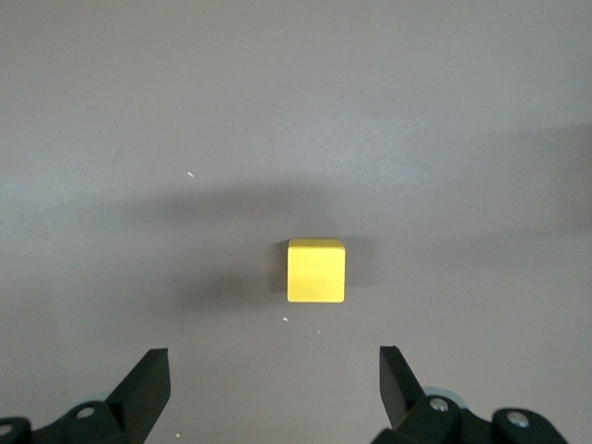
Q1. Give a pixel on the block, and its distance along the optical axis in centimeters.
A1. [314, 270], 31.1 centimetres

